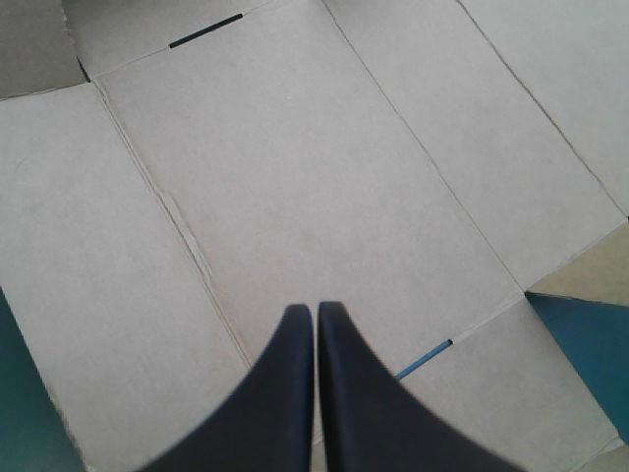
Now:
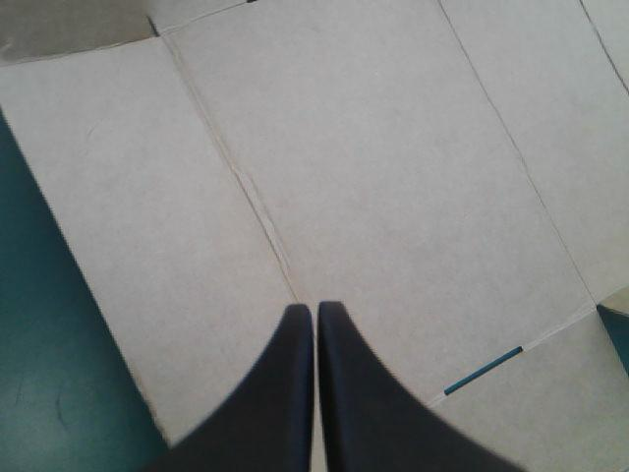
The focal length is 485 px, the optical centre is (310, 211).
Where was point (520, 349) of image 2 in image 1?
[450, 342]
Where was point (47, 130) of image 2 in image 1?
out of view
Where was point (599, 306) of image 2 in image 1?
[527, 293]
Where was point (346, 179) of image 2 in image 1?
[264, 191]
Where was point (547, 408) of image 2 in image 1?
[486, 402]
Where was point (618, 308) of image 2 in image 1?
[549, 292]
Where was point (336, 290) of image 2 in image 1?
[259, 296]
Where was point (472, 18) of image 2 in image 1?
[372, 44]
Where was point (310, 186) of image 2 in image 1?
[229, 199]
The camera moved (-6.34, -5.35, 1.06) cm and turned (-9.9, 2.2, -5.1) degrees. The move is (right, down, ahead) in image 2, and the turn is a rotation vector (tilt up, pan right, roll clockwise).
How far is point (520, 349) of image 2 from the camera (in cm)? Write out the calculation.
In image 1: (450, 342)
Lens distortion: small
Corrected for the turn = (450, 342) rotated by (9.9, -2.2, 5.1) degrees = (418, 265)
Shift in x = 418 - 520 = -102 px
Pixels from centre = 418 - 310 = 108 px
Depth = (focal length * move right - pixels from centre * move ahead) / shift = (485 * (-6.34) - 108 * 1.06) / (-102) = (-3074.9 - 114.48) / (-102) = -3189.38 / (-102) = 31.3 cm
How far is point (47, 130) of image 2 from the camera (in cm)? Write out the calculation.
In image 1: out of view, so can't triangulate
Depth: about 28.9 cm
